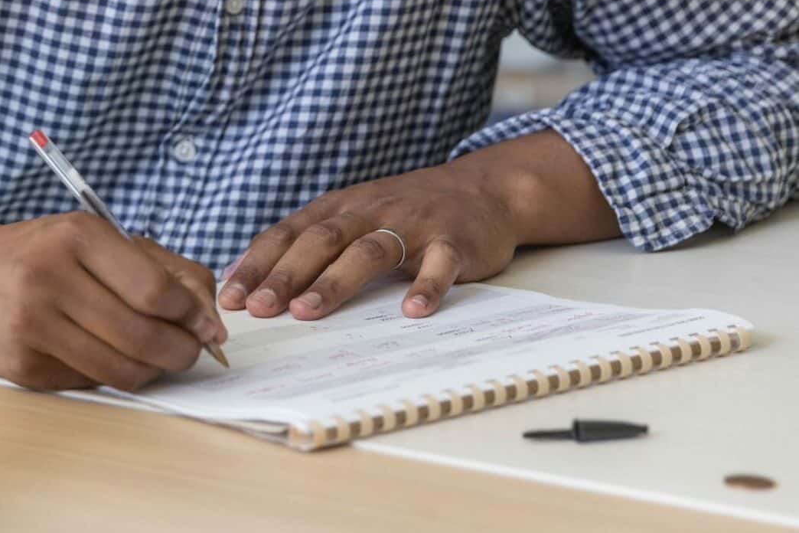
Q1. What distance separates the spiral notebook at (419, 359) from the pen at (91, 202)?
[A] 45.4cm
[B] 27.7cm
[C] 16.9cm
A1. [C] 16.9cm

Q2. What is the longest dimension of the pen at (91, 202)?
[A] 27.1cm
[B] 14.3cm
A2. [B] 14.3cm

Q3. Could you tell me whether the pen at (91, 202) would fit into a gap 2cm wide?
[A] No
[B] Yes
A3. [B] Yes

